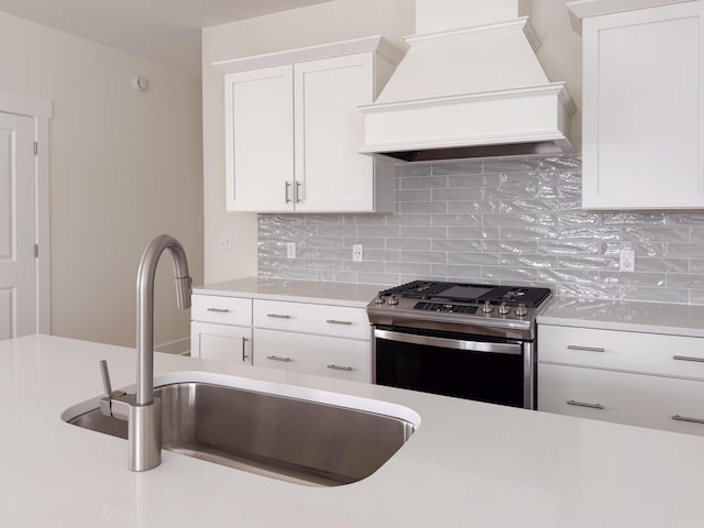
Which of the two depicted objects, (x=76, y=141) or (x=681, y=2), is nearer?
(x=681, y=2)

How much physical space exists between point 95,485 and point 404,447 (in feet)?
1.76

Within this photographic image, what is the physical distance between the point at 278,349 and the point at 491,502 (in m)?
2.33

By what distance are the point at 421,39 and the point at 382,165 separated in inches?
28.2

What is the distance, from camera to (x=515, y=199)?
3.04 meters

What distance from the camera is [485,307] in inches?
96.4

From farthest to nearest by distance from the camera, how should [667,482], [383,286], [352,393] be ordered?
[383,286]
[352,393]
[667,482]

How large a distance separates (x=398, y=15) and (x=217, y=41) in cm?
142

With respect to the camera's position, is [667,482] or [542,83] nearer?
[667,482]

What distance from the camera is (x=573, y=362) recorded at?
234cm

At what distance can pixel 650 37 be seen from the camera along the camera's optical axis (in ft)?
7.82

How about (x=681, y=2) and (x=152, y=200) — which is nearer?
(x=681, y=2)

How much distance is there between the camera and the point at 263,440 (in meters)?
1.41

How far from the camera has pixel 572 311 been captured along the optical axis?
248 cm

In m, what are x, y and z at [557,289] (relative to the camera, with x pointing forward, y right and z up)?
(2.96, 1.10, -0.14)

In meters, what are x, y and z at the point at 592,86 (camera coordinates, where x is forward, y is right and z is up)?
(2.51, 1.09, 0.81)

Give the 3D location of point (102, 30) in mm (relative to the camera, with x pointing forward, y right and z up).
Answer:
(4082, -1843, 1729)

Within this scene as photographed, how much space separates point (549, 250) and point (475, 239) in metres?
0.40

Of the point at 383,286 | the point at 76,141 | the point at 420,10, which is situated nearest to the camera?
the point at 420,10

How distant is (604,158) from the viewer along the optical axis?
8.15 feet

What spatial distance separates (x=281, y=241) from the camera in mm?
3797

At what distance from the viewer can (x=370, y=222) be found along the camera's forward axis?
348 cm

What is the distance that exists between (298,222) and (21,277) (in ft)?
6.61
